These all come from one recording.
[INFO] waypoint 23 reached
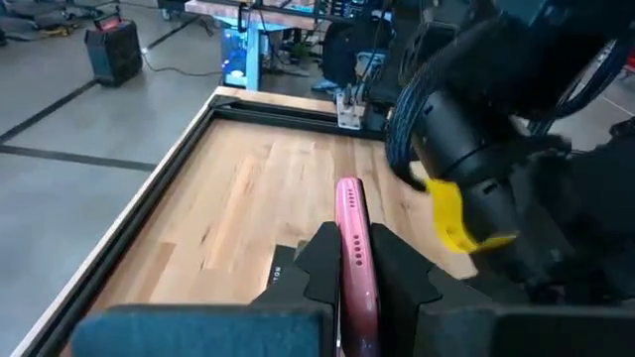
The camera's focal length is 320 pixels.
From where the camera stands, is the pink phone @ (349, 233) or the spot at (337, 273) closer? spot at (337, 273)
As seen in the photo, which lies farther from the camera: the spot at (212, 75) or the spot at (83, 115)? spot at (212, 75)
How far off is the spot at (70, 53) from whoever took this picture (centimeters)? 273
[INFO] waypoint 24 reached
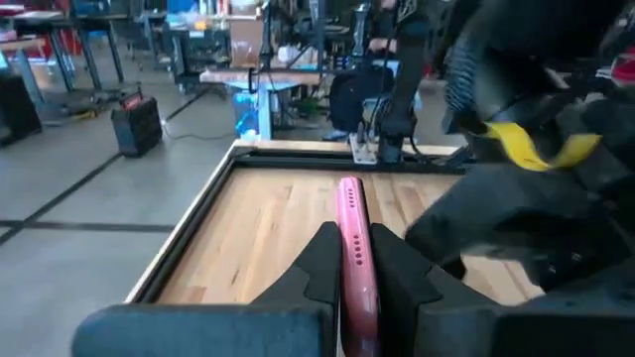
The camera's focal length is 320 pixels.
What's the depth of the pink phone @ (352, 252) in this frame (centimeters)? 9
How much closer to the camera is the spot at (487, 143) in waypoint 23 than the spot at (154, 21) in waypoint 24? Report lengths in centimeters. 413
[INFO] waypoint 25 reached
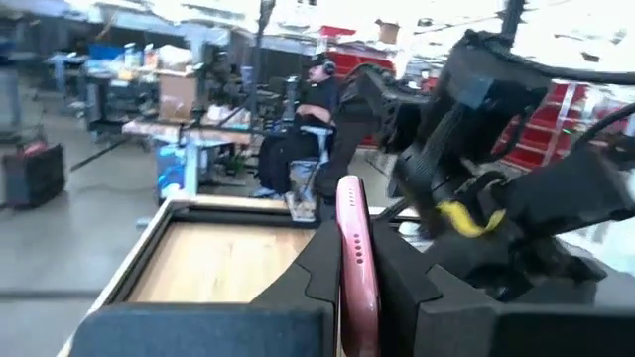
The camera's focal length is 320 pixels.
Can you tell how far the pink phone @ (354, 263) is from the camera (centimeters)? 8
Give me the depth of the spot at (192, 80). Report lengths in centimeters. 216
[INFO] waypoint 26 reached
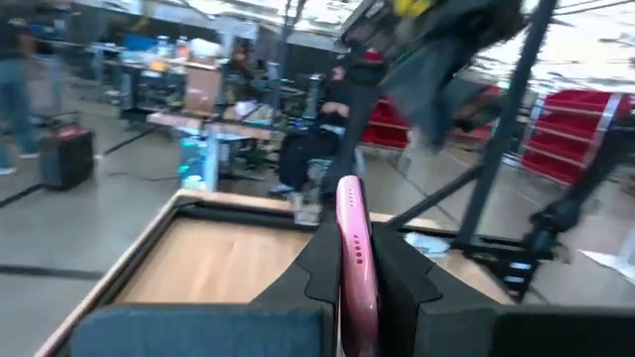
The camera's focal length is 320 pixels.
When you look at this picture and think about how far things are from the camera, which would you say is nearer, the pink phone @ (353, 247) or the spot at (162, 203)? pink phone @ (353, 247)
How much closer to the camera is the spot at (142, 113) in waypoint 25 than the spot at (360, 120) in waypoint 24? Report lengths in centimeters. 48
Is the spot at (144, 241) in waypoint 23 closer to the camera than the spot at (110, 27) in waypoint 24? Yes
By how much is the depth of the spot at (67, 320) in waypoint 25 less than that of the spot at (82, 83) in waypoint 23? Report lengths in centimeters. 100
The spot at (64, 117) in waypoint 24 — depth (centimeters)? 326
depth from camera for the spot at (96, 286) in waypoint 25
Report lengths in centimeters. 156
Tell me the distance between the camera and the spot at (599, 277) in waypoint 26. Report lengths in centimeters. 264
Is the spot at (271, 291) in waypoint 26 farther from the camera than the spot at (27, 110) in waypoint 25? No
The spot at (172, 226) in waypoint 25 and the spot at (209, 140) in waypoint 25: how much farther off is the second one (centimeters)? 135
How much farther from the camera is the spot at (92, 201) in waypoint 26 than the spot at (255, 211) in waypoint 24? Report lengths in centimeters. 163
